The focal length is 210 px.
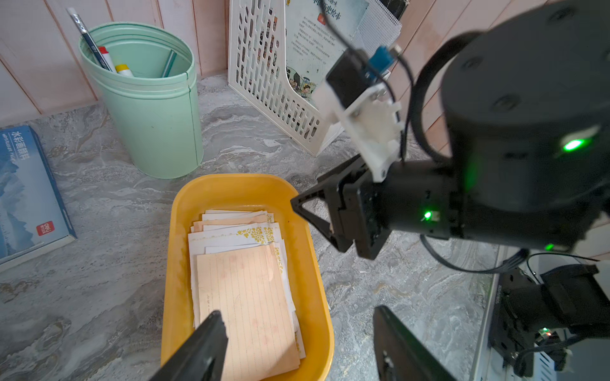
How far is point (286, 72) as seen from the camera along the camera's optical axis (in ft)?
1.222

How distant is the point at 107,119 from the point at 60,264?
223 millimetres

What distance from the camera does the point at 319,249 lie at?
33.9cm

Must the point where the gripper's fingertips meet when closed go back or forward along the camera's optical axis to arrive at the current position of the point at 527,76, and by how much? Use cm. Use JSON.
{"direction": "back", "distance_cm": 1.8}

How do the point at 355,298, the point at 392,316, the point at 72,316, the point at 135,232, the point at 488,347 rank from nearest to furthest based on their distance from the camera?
the point at 392,316 → the point at 72,316 → the point at 135,232 → the point at 355,298 → the point at 488,347

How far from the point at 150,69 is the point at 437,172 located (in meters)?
0.346

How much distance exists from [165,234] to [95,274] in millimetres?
78

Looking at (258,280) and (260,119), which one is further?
(260,119)

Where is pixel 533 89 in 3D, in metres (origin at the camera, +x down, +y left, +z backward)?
(-0.035, -0.082, -0.075)

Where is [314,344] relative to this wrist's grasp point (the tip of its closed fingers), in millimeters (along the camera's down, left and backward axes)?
(109, -17, -148)

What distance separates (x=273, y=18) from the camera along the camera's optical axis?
1.098 feet

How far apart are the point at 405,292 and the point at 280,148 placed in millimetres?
328

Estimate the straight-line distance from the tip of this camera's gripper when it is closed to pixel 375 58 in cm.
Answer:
16.1

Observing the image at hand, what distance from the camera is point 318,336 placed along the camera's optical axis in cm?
23.9

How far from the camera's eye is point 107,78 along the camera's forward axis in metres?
0.206

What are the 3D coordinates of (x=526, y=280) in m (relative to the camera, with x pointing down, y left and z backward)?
(0.160, -0.456, -0.426)

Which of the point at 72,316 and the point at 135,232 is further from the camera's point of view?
the point at 135,232

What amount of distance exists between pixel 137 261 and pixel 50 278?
7.9cm

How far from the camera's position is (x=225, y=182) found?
0.919 ft

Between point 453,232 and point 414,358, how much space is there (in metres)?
0.107

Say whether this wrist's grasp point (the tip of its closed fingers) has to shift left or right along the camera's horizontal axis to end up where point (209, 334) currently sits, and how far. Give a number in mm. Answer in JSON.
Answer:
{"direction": "left", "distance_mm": 33}

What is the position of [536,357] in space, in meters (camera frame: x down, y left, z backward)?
(0.255, -0.400, -0.359)

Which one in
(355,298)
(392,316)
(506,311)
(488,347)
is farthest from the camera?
(506,311)

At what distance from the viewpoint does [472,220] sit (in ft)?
0.435

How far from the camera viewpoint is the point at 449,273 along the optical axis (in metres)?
0.396

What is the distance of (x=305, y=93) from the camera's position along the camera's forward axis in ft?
1.349

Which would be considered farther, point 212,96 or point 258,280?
point 212,96
